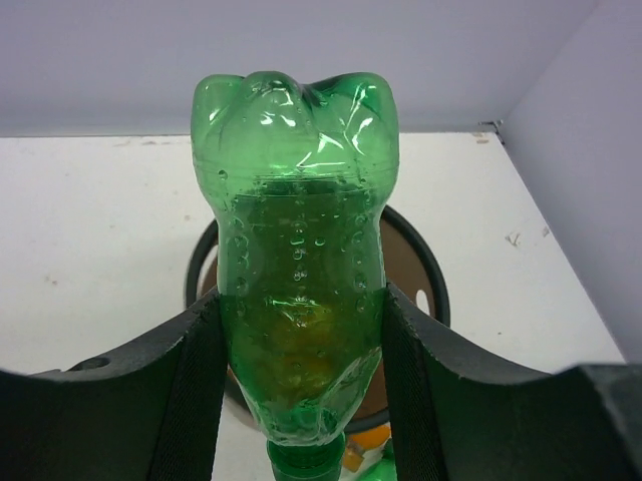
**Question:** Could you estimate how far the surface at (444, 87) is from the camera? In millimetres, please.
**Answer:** The camera is 740 mm from the surface at (444, 87).

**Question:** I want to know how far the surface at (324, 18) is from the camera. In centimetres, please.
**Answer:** I'd say 56.4 cm.

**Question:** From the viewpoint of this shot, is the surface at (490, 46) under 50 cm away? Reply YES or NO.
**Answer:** NO

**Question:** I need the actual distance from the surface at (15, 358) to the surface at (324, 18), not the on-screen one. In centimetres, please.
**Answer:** ~58.4 cm

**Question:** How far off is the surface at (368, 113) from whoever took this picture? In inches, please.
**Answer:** About 4.9 in from the camera.

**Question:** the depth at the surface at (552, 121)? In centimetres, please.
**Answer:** 75.7 cm.

